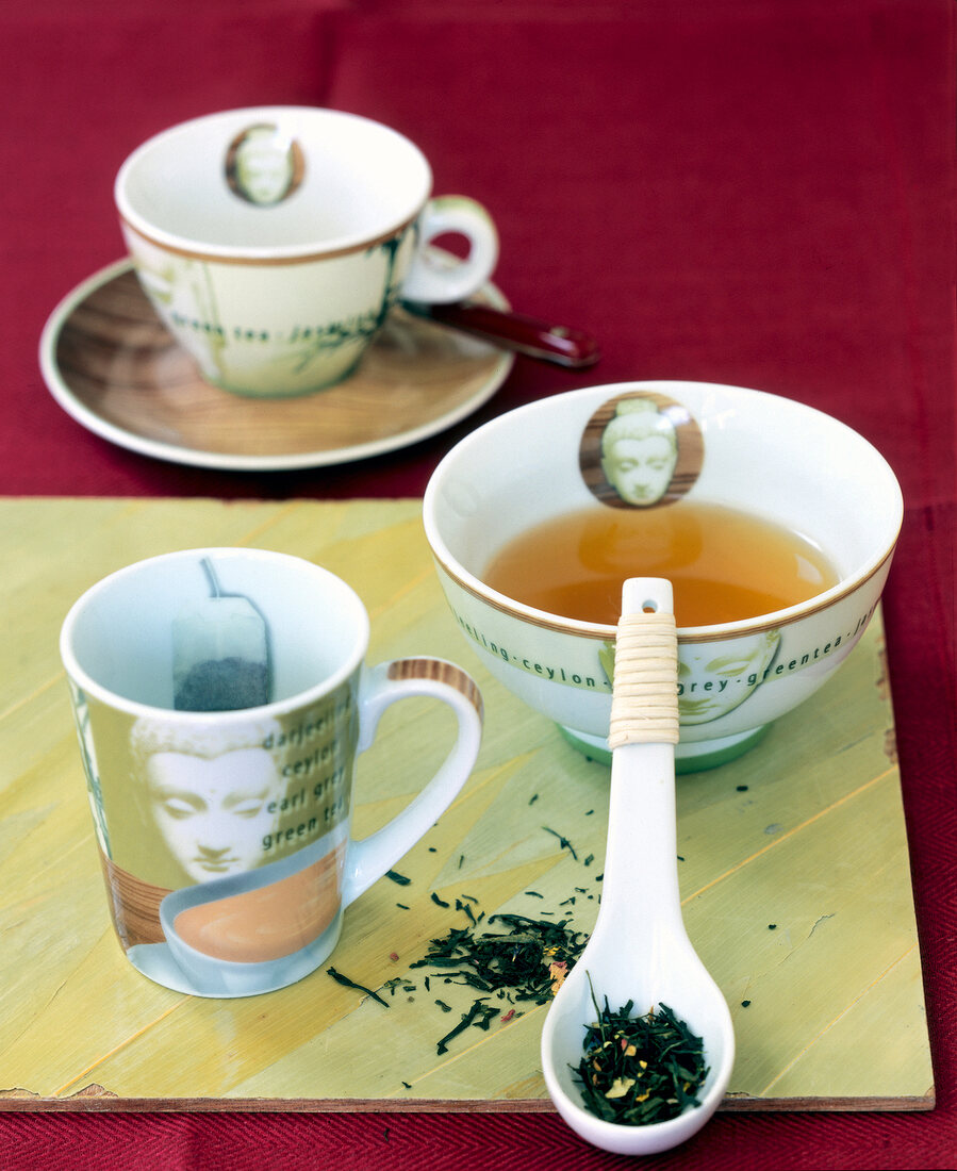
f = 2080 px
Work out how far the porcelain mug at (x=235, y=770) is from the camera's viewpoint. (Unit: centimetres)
45.3 cm
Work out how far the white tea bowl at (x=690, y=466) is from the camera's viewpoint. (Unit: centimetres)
58.3 cm
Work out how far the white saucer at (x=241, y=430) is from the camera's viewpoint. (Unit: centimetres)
70.2 cm
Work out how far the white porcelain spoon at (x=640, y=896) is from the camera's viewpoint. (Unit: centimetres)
48.0 cm
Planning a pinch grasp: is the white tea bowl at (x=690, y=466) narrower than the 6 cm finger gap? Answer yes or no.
no
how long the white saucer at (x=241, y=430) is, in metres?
0.154 m
